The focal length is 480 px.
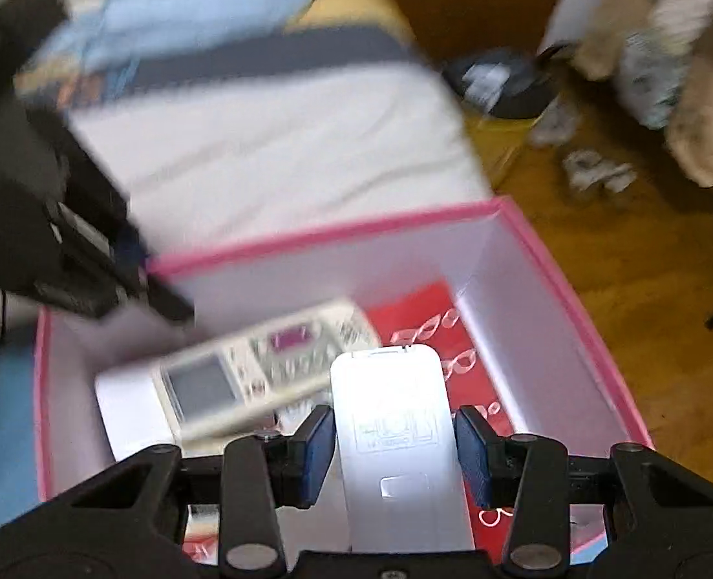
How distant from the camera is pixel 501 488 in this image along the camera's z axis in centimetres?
8.9

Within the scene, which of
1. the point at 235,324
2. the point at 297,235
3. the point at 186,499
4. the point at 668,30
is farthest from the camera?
the point at 668,30

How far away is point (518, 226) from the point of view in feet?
0.94

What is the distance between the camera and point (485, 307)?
1.097 feet

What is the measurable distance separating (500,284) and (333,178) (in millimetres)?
208

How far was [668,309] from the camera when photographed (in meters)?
0.97

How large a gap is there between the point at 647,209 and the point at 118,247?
52.51 inches

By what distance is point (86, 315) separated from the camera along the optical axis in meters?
0.19

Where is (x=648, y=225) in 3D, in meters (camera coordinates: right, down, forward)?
(0.782, -0.181, 1.123)

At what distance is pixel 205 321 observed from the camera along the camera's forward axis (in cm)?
29.4

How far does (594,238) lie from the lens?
1.06 m

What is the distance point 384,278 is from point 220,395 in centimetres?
13.3

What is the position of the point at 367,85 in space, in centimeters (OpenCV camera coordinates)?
(1.0, -24.7, 54.9)

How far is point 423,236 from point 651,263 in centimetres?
101.4

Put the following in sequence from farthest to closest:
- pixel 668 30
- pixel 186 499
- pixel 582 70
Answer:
1. pixel 582 70
2. pixel 668 30
3. pixel 186 499

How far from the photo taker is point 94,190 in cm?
22.3

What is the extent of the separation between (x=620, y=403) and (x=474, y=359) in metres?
0.12

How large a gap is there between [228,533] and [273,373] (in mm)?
223

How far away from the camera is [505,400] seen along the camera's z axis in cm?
31.0

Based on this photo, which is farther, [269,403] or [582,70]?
[582,70]

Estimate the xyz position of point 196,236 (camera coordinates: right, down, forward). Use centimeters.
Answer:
(-13.6, -4.6, 39.4)

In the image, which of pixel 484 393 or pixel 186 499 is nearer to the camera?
pixel 186 499

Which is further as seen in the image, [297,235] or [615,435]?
[297,235]
